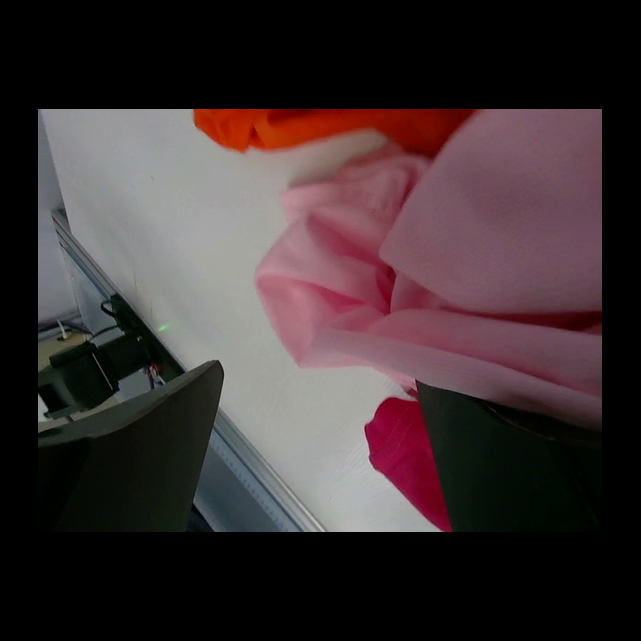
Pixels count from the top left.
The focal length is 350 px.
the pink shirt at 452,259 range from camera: 4.2 inches.
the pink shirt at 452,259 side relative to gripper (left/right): Right.
